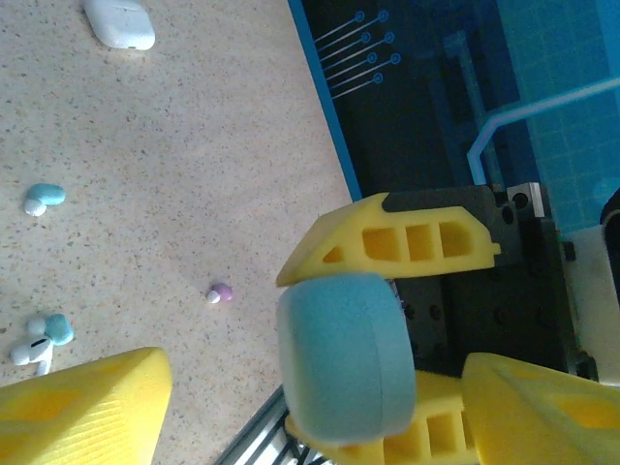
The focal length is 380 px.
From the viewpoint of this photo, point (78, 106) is three hundred eight millimetres away.
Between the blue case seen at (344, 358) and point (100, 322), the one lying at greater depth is point (100, 322).
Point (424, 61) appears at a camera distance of six hundred twenty-six millimetres.
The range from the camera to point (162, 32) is three hundred ninety-six millimetres.
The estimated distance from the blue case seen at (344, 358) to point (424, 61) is six hundred fifty-seven millimetres.
